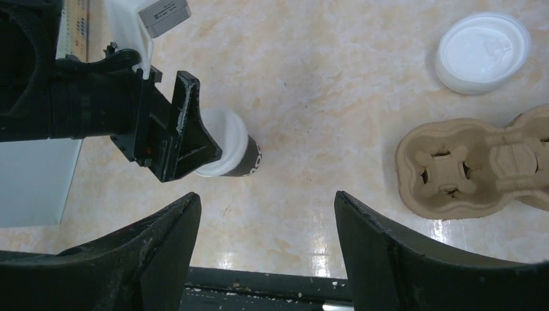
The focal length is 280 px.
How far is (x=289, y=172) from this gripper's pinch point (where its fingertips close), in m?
0.296

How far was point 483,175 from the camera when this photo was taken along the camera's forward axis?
0.304 meters

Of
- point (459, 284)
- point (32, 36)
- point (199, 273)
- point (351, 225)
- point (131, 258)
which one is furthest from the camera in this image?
point (199, 273)

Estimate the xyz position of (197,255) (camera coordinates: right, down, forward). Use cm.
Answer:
(-13.0, 16.6, 47.2)

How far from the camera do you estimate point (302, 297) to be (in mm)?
409

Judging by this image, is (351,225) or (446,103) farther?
(446,103)

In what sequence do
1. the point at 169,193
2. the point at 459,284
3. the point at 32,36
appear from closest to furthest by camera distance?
1. the point at 459,284
2. the point at 32,36
3. the point at 169,193

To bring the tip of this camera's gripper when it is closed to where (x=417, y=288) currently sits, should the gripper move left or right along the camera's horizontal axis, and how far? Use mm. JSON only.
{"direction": "right", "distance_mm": 38}

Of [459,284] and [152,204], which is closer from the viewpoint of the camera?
[459,284]

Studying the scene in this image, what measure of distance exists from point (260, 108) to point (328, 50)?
147 mm

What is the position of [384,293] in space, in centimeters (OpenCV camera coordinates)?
(3.3, 4.1, 8.4)

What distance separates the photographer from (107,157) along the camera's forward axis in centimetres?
58.8

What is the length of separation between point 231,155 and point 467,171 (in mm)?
285

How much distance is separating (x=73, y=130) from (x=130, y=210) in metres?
0.373

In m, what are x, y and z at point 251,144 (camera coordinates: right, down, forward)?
(-0.033, -0.018, 0.399)

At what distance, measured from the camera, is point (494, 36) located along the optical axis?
34.3 cm

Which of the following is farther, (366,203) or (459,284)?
(366,203)

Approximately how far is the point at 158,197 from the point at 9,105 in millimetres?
366

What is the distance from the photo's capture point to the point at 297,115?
1.498ft

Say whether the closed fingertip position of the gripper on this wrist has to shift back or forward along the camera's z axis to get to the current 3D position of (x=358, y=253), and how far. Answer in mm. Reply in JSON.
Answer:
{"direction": "back", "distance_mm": 41}

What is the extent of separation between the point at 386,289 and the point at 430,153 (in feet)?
1.005

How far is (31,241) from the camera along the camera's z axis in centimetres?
62.2

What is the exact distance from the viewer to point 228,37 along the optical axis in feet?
1.751

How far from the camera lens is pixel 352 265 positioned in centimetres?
11.7

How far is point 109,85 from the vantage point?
0.729ft

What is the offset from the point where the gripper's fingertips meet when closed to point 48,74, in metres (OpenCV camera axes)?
(-0.143, -0.074, 0.030)

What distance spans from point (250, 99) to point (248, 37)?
0.123 metres
